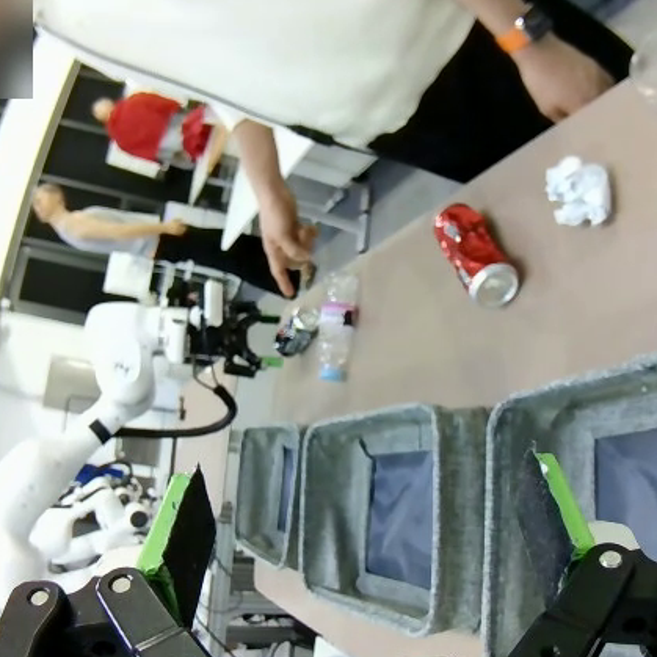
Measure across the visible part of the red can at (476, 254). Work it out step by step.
True span ≈ 5.0 cm
Endpoints: (454, 268), (496, 243)
Span in the image = √((496 − 454)² + (268 − 243)²) = 49 px
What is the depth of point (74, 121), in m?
5.175
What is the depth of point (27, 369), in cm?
501.4
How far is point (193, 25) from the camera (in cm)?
56.7
